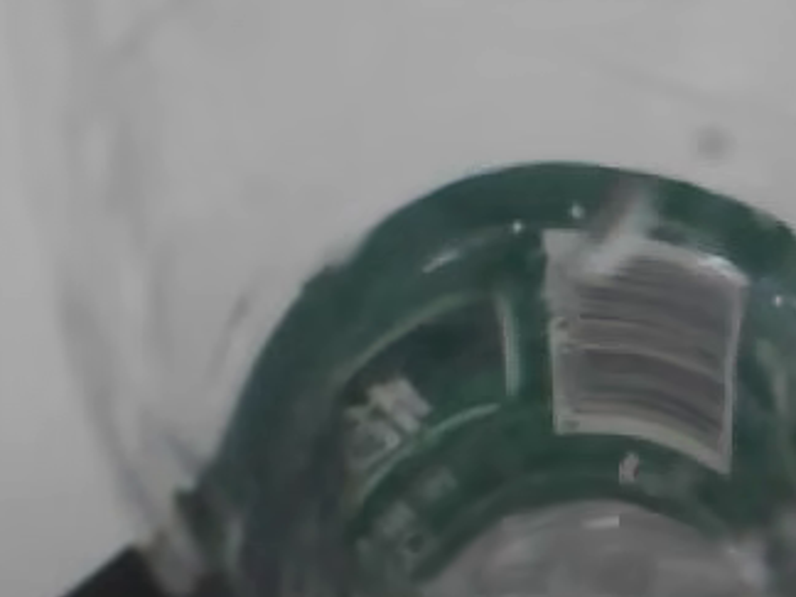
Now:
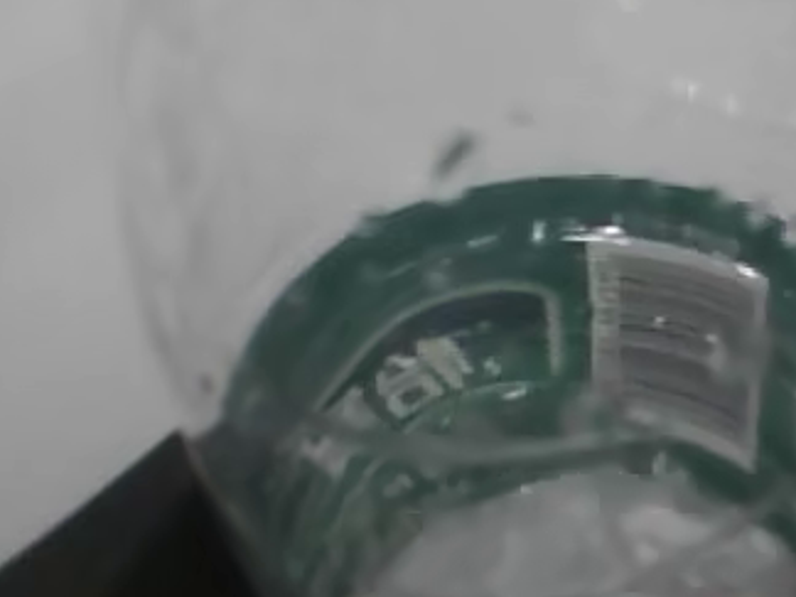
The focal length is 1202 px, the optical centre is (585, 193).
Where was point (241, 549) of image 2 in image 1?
on the gripper
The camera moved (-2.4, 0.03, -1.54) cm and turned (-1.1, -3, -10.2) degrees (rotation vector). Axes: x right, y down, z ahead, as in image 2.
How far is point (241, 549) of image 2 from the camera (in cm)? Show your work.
Same point in image 1: it moves with the camera, so can't triangulate
Estimated depth ≈ 11.0 cm
